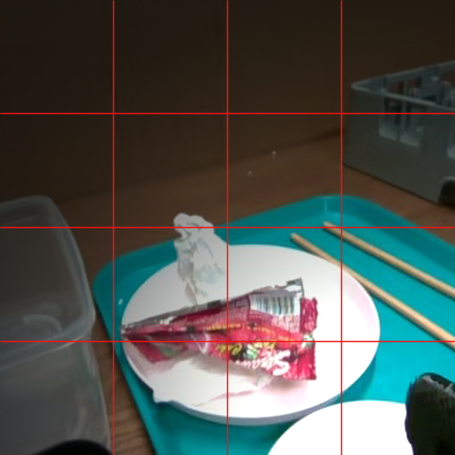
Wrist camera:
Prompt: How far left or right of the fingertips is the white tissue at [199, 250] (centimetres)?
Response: right 0.8 cm

